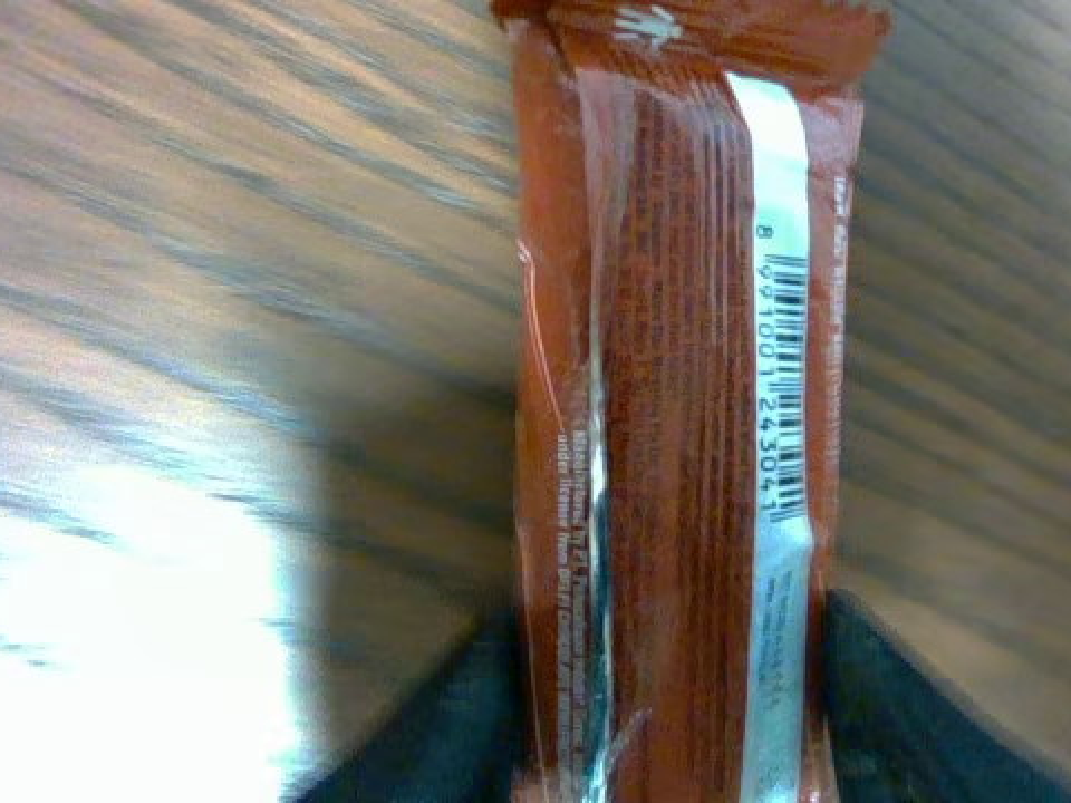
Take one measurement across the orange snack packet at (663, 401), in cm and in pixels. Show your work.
Real size ≈ 3.8 cm
Opposite edges: (520, 401), (837, 401)
Size in the image = 837 − 520 = 317 px
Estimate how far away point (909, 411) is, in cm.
11.9
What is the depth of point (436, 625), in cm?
9.8
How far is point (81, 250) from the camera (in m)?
0.084
